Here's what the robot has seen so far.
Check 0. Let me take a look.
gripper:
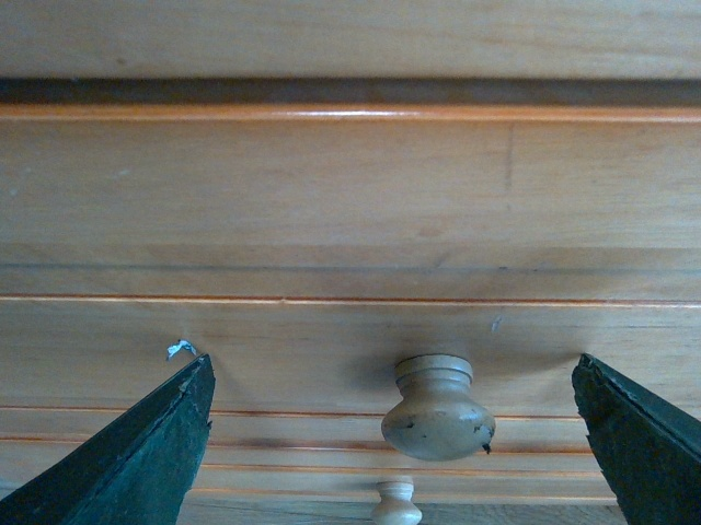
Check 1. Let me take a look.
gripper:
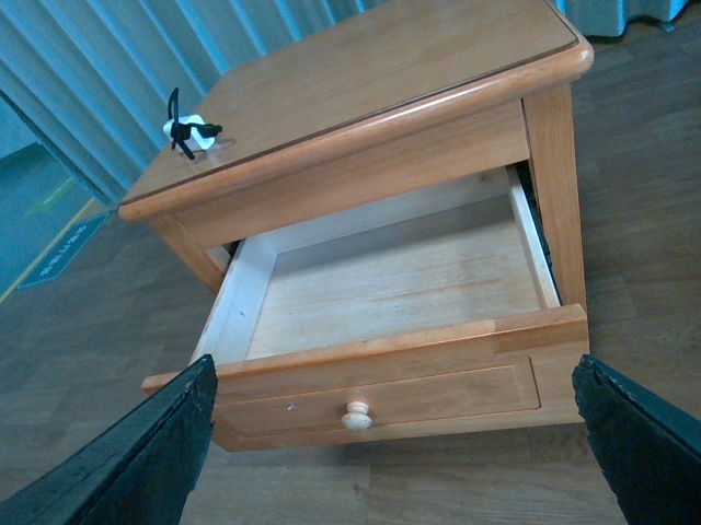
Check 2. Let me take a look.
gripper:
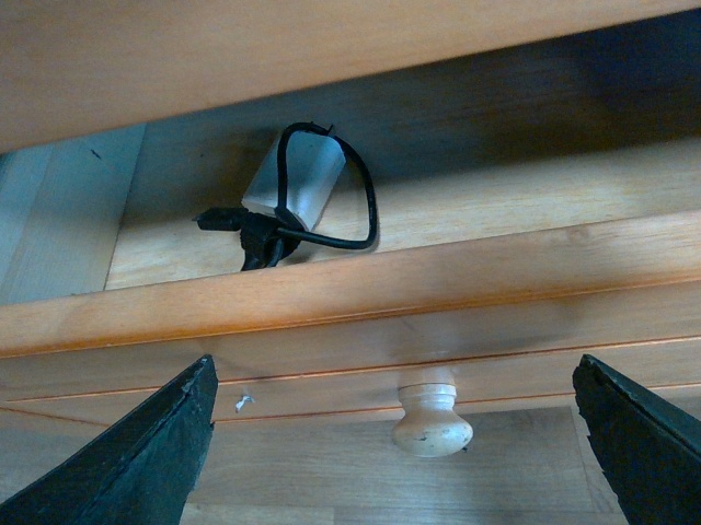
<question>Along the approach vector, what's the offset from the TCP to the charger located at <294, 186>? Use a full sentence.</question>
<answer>The charger located at <294, 186> lies ahead of the gripper tips, along the gripper axis, by 5 inches.</answer>
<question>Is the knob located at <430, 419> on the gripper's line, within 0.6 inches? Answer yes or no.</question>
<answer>no</answer>
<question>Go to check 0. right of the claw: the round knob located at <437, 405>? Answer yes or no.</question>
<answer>yes</answer>
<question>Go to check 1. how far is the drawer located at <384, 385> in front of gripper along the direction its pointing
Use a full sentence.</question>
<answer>The along-axis distance from the fingertips to the drawer located at <384, 385> works out to 7 inches.</answer>
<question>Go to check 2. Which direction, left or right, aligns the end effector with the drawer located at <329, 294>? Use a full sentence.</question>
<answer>The lateral correction needed for the drawer located at <329, 294> is to the left.</answer>
